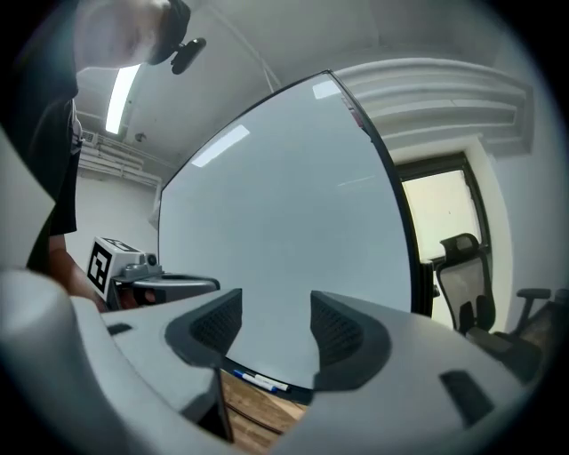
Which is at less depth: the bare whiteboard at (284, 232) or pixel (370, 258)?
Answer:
pixel (370, 258)
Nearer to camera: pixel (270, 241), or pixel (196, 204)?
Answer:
pixel (270, 241)
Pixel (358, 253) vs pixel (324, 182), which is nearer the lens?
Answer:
pixel (358, 253)
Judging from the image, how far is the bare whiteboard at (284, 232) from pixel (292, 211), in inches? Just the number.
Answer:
2.1
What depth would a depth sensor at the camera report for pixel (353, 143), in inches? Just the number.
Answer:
10.0
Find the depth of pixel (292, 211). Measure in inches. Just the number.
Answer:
12.3
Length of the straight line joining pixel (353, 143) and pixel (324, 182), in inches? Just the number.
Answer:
4.5
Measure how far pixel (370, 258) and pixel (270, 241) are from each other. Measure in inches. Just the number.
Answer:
8.7
